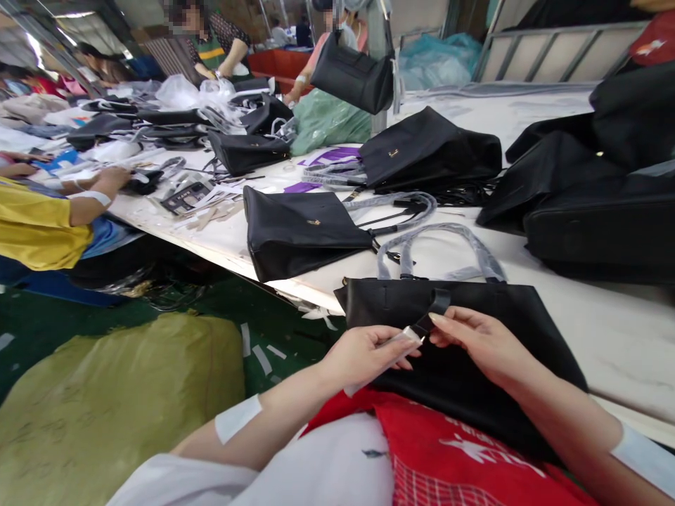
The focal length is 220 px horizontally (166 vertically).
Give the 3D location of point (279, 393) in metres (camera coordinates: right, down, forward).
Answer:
(-0.072, 0.228, 0.267)

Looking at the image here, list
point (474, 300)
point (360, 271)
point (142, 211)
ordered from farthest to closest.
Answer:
point (142, 211) → point (360, 271) → point (474, 300)

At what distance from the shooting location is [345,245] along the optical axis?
1.541 feet

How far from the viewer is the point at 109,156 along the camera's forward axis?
1110 millimetres

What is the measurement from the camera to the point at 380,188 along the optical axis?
0.667 meters

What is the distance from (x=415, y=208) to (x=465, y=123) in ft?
2.398

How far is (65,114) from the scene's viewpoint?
5.907ft

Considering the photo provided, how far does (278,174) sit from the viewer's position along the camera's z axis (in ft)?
2.750

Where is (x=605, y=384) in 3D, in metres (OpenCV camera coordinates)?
(0.369, 0.241, 0.314)

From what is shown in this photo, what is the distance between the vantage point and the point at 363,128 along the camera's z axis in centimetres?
88.5

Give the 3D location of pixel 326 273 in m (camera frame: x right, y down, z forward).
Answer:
(-0.025, 0.061, 0.487)

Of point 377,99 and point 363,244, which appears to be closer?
point 363,244

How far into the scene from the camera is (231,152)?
2.552 feet

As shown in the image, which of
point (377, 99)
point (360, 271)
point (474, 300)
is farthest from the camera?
point (377, 99)

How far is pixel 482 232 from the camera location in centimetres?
51.6

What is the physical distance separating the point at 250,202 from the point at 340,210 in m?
0.230

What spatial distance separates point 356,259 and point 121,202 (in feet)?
3.218

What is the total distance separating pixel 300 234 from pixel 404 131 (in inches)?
22.58

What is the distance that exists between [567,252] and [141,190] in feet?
4.202

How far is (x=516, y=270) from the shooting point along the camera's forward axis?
16.75 inches

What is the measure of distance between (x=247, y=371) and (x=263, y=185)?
108.8 centimetres

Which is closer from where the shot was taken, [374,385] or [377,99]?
[374,385]

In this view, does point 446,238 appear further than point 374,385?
Yes
